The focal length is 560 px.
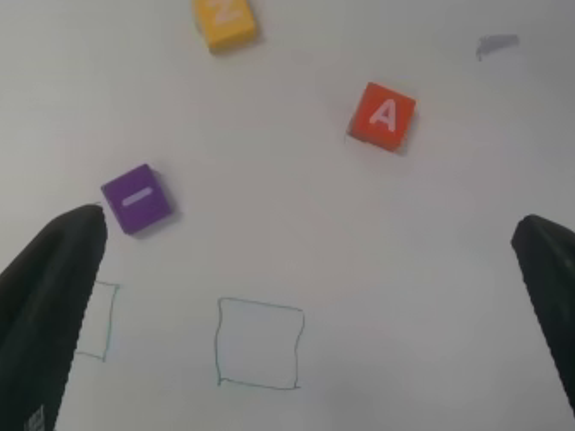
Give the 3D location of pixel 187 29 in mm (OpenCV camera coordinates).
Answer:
(-61, -111, 340)

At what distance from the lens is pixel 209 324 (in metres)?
0.318

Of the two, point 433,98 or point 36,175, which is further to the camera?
point 433,98

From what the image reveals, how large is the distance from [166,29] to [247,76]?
0.183ft

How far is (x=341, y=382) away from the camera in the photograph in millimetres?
321

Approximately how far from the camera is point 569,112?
355mm

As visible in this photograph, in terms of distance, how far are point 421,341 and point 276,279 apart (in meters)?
0.094

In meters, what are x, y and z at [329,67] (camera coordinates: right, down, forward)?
(0.025, -0.089, 0.345)

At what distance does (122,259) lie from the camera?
1.045 ft

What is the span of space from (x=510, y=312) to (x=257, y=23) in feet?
0.761

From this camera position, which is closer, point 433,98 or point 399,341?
point 399,341

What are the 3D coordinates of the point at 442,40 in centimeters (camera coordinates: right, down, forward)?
(9.5, -10.8, 35.3)

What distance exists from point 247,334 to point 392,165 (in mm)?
133

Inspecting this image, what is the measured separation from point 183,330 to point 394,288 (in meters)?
0.126

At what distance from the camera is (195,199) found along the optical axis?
0.327m

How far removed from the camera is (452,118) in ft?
1.140

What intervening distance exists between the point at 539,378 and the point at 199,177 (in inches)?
9.30

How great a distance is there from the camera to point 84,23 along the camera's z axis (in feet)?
1.098

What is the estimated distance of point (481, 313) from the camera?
33.3cm

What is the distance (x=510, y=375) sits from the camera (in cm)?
33.0

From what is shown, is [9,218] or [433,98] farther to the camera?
[433,98]
